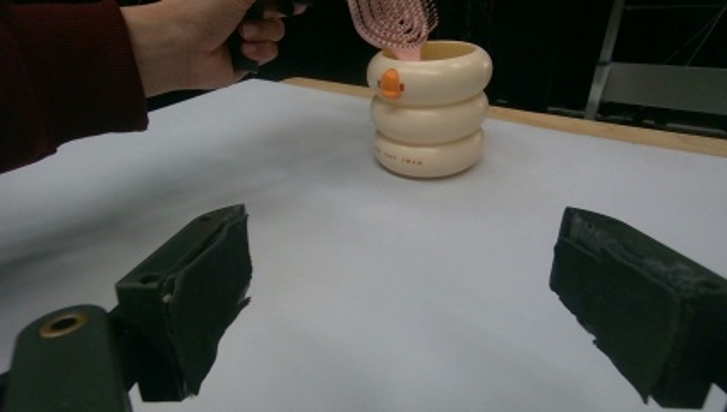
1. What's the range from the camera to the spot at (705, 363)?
61 millimeters.
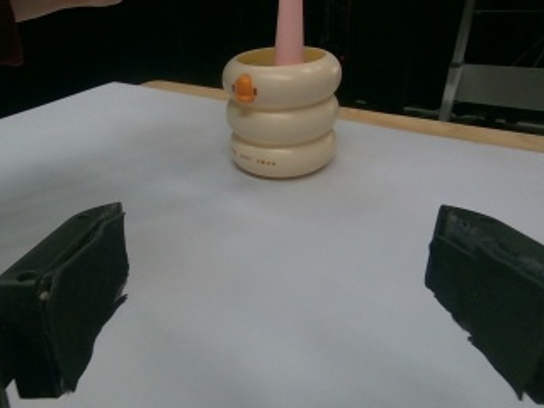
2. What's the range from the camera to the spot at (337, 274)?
239 millimeters.
